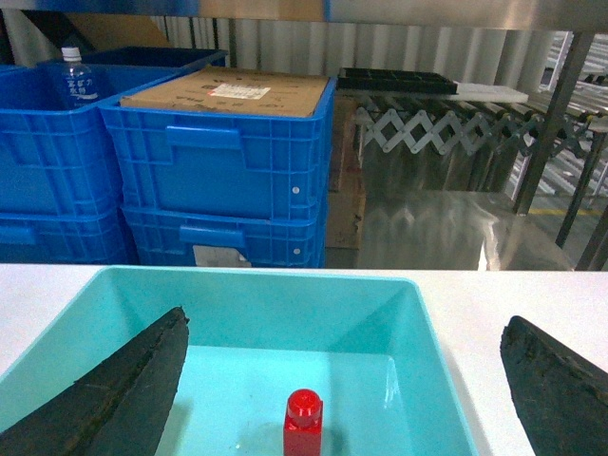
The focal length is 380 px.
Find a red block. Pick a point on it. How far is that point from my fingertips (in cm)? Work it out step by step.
Where the fingertips would meet: pixel (342, 324), depth ~ 10.1 cm
Red block: pixel (302, 424), depth ~ 29.0 cm
Ahead = object depth - fingertip depth = 29.0 - 10.1 = 18.9 cm
Right of the fingertips ~ -1.4 cm
Down from the fingertips ~ 11.9 cm
Total distance = sqrt(ahead**2 + right**2 + down**2) = sqrt(18.9**2 + (-1.4)**2 + 11.9**2) = 22.4 cm
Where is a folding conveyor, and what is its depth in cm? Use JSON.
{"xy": [446, 133], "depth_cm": 141.9}
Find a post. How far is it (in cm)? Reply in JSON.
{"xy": [550, 124], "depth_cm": 115.1}
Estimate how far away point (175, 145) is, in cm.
53.7
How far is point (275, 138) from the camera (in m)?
0.514
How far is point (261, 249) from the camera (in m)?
0.605
